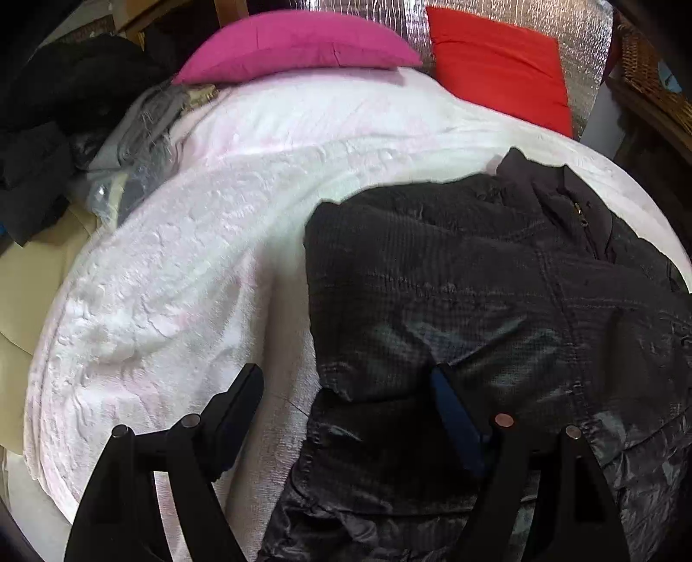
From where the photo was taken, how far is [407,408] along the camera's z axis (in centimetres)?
10.7

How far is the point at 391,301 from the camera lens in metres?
0.129

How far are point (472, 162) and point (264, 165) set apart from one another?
0.257m

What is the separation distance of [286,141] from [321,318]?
31.5cm

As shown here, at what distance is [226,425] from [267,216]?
19.2 centimetres

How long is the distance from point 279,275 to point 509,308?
0.150 m

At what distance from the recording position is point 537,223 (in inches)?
6.76

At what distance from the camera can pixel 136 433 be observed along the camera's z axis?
0.127 metres

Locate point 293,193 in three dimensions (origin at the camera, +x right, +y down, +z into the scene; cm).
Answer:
(-5.1, -10.0, 24.1)

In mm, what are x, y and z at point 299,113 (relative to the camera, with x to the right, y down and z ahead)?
(-68, -267, 315)

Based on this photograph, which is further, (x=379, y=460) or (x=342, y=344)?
(x=342, y=344)

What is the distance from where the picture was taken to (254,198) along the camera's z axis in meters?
0.250

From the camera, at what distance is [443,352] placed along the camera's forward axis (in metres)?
0.115

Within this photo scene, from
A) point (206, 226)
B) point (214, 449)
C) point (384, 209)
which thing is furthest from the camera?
point (206, 226)

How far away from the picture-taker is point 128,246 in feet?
0.840

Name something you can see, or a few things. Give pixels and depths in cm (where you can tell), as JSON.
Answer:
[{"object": "pink pillow", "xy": [294, 48]}, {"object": "wicker basket", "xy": [649, 74]}, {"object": "red pillow", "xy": [498, 65]}, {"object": "dark quilted jacket", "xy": [467, 277], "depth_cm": 13.7}]

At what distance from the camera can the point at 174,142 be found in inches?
13.06

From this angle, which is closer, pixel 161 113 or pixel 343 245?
pixel 343 245
